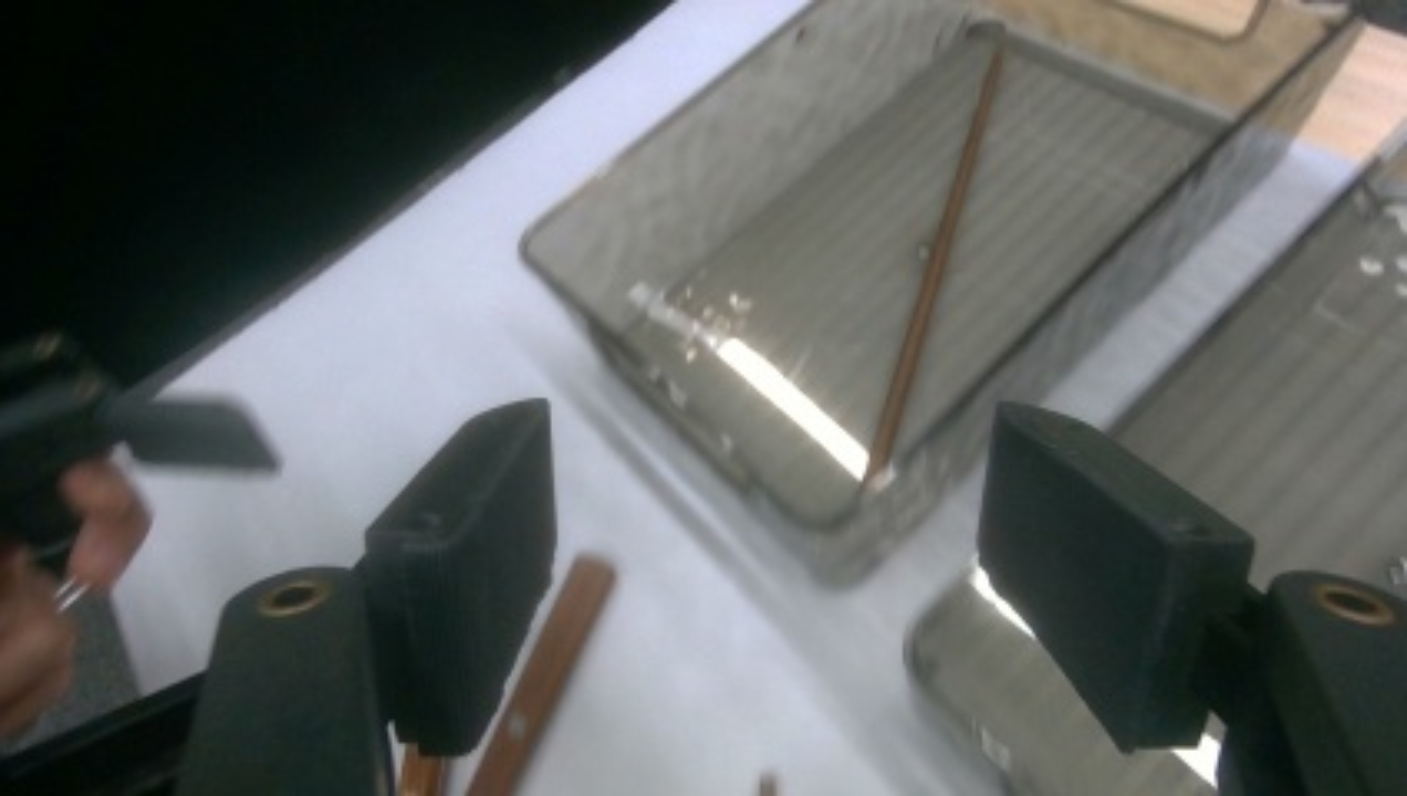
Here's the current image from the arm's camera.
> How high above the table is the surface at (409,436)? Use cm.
0.0cm
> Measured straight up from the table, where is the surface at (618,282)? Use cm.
2.6cm
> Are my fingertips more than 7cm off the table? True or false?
True
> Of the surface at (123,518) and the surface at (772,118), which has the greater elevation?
The surface at (123,518)
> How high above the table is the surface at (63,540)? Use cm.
10.9cm
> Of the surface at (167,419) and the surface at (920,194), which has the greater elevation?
The surface at (167,419)
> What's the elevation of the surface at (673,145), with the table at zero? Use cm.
6.4cm
